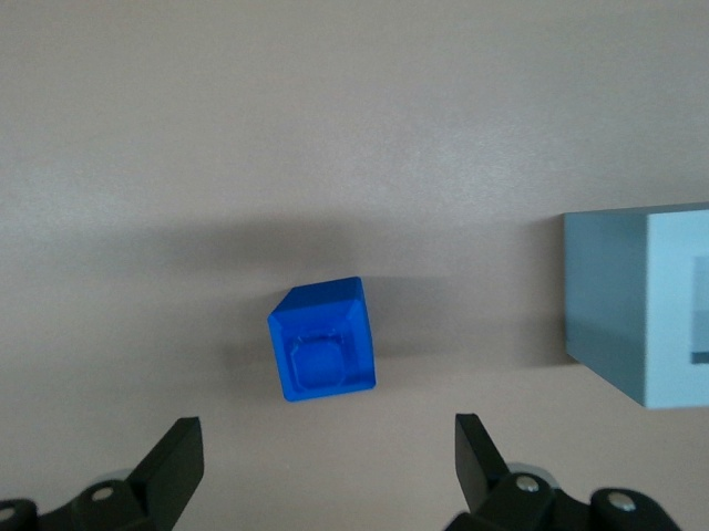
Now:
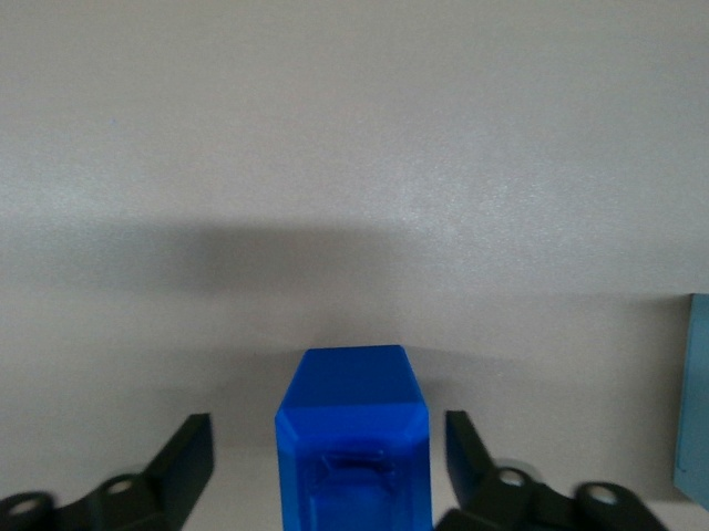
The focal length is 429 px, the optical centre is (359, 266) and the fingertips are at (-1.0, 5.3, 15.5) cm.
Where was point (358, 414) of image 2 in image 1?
[319, 309]
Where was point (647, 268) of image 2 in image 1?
[529, 198]
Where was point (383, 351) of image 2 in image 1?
[344, 280]
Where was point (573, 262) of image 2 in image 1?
[475, 201]
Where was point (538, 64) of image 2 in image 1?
[431, 58]
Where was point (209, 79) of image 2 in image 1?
[195, 101]
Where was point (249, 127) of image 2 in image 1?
[229, 133]
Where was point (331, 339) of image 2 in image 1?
[308, 278]
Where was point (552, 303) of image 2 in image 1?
[463, 232]
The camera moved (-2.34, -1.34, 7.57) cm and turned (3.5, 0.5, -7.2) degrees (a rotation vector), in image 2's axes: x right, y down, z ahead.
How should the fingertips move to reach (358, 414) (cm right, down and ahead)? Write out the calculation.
In image 1: (319, 309)
Lens distortion: small
With the camera's turn undone = (319, 309) rotated by (-3.5, -0.5, 7.2) degrees = (308, 330)
Disparity in y = 330 - 414 = -84 px
Pixels from centre = 330 - 266 = 64 px
Depth = (focal length * move down - pixels from centre * move ahead) / disparity = (429 * (-1.34) - 64 * 7.57) / (-84) = (-574.86 - 484.48) / (-84) = -1059.34 / (-84) = 12.6 cm
Right of the camera = (x - centre x) * depth / focal length = (358 - 359) * 12.6 / 429 = 0.0 cm
Down from the camera = (y - centre y) * depth / focal length = (414 - 266) * 12.6 / 429 = 4.3 cm
Offset = (right, down, depth) - fingertips = (0.0, 4.3, 12.6) - (-1.0, 5.3, 15.5) = (1.0, -1.0, -2.9) cm
Would the fingertips close on that exact spot? maybe
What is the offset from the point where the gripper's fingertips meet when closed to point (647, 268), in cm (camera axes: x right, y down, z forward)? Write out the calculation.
In image 1: (529, 198)
Lens distortion: small
With the camera's turn undone = (529, 198) rotated by (-3.5, -0.5, 7.2) degrees = (529, 246)
Disparity in x = 529 - 647 = -118 px
Pixels from centre = 529 - 359 = 170 px
Depth = (focal length * move right - pixels from centre * move ahead) / disparity = (429 * (-2.34) - 170 * 7.57) / (-118) = (-1003.86 - 1286.9) / (-118) = -2290.76 / (-118) = 19.4 cm
Right of the camera: about 13.2 cm
Down from the camera: about 0.1 cm
Offset = (right, down, depth) - fingertips = (13.2, 0.1, 19.4) - (-1.0, 5.3, 15.5) = (14.2, -5.2, 3.9) cm
Would the fingertips close on that exact spot? no
